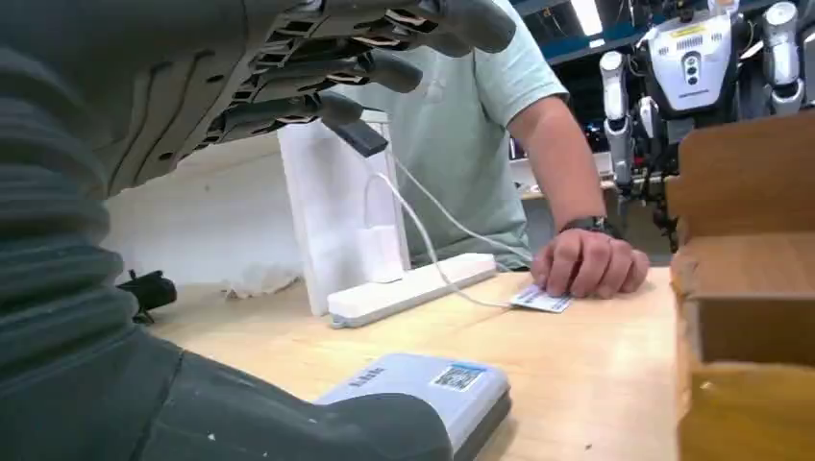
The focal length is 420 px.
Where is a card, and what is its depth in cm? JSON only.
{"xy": [533, 298], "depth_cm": 41.9}
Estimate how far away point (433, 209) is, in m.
0.756
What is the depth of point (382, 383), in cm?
23.3
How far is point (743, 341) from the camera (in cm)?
13.4
